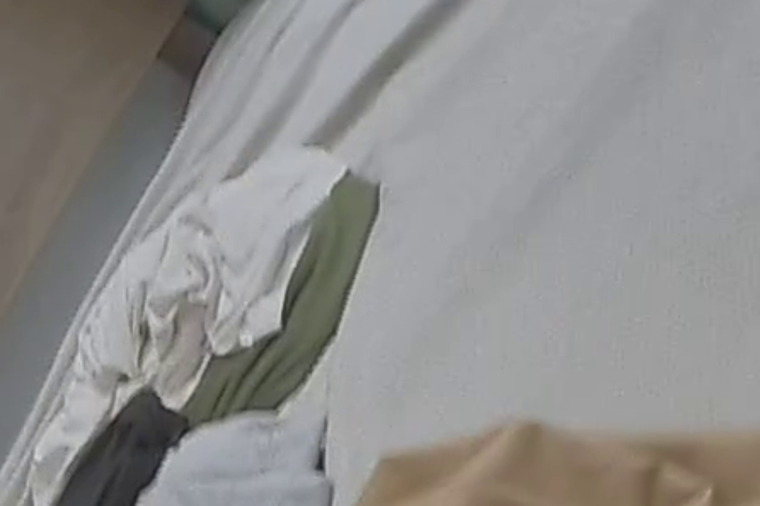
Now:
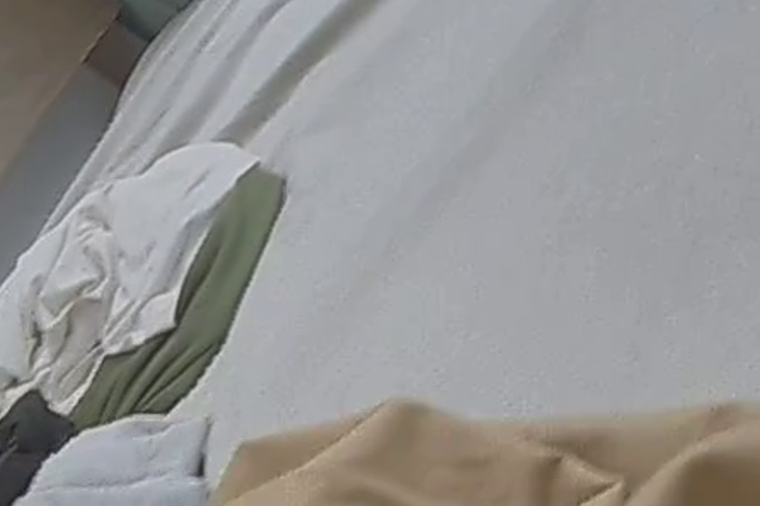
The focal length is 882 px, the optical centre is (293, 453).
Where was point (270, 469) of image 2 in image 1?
[415, 481]
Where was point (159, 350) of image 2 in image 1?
[267, 350]
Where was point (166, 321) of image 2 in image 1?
[272, 323]
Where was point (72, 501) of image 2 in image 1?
[198, 494]
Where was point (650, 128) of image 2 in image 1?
[727, 157]
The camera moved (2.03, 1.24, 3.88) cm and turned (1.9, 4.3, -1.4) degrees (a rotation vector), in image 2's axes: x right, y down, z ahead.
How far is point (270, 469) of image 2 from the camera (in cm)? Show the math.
Match in image 1: (415, 481)
Lens distortion: small
Without the rotation = (415, 481) rotated by (-1.9, -4.3, 1.4) degrees = (347, 512)
Disparity in x = 347 - 270 = 77 px
Pixels from centre = 347 - 293 = 54 px
Depth = (focal length · move right - pixels from centre · move ahead) / disparity = (882 · 2.03 - 54 · 3.88) / 77 = (1790.46 - 209.52) / 77 = 1580.94 / 77 = 20.5 cm
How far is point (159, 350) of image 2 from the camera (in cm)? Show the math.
Match in image 1: (267, 350)
Lens distortion: small
Without the rotation = (267, 350) rotated by (-1.9, -4.3, 1.4) degrees = (203, 378)
Disparity in x = 203 - 159 = 44 px
Pixels from centre = 203 - 293 = -90 px
Depth = (focal length · move right - pixels from centre · move ahead) / disparity = (882 · 2.03 - (-90) · 3.88) / 44 = (1790.46 - (-349.2)) / 44 = 2139.66 / 44 = 48.6 cm
